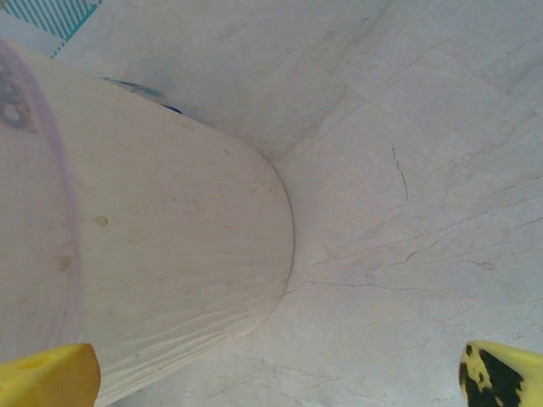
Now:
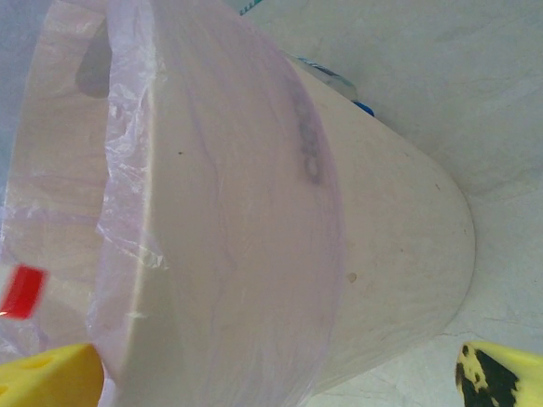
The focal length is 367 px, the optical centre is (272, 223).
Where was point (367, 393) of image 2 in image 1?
[243, 378]
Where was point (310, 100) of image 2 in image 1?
[8, 58]
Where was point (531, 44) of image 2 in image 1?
[284, 27]
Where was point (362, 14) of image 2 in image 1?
[158, 31]
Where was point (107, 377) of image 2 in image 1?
moved
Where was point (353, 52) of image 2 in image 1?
[158, 66]
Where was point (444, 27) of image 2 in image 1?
[222, 28]
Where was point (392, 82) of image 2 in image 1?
[194, 83]
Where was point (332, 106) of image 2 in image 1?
[54, 71]
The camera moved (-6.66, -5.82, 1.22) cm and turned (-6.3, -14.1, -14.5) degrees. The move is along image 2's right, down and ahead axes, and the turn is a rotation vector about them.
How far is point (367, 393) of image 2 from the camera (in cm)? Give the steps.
In image 1: (243, 378)
Lens distortion: small
Without the rotation = (243, 378) rotated by (6.3, 14.1, 14.5) degrees = (301, 332)
Parallax in x = 301 - 367 = -66 px
Pixels from centre = 301 - 272 = 29 px
Depth = (focal length * move right - pixels from centre * move ahead) / parallax = (367 * (-6.66) - 29 * 1.22) / (-66) = (-2444.22 - 35.38) / (-66) = -2479.6 / (-66) = 37.6 cm
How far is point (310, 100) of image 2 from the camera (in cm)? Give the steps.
In image 1: (8, 58)
Lens distortion: small
Without the rotation = (8, 58) rotated by (6.3, 14.1, 14.5) degrees = (163, -17)
Parallax in x = 163 - 310 = -147 px
Pixels from centre = 163 - 272 = -109 px
Depth = (focal length * move right - pixels from centre * move ahead) / parallax = (367 * (-6.66) - (-109) * 1.22) / (-147) = (-2444.22 - (-132.98)) / (-147) = -2311.24 / (-147) = 15.7 cm
